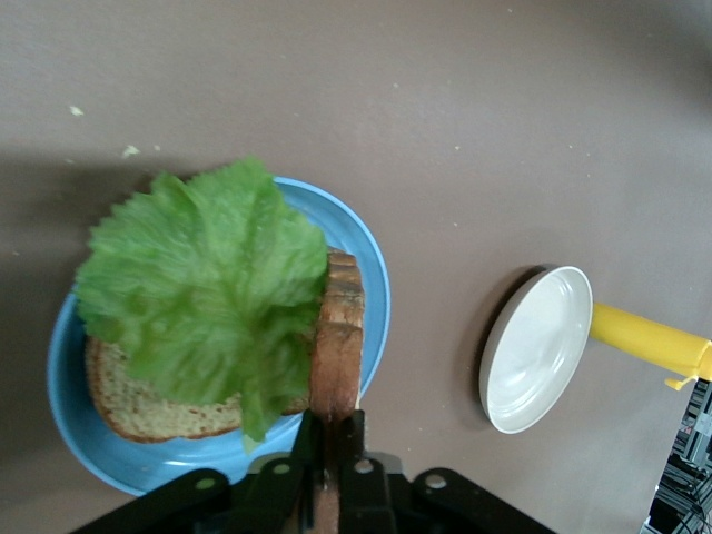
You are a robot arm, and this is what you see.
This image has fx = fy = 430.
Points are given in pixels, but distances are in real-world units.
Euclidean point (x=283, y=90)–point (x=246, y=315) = 13.0 centimeters.
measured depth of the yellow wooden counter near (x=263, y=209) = No yellow wooden counter in view.
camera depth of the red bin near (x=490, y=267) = Red bin not visible.
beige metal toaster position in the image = Not found.
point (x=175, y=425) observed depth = 24.1 centimeters.
